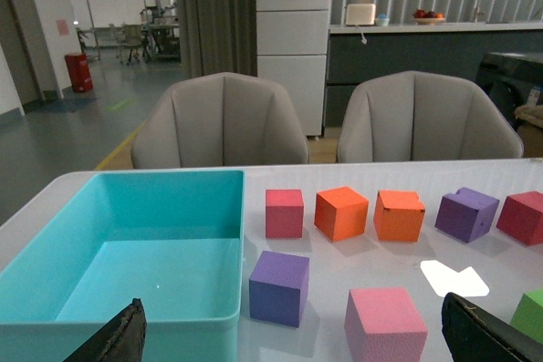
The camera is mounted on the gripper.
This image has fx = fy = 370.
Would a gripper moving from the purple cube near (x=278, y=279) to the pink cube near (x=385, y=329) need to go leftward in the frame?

no

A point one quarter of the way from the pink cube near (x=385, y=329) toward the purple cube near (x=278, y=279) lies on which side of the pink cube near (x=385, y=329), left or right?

left

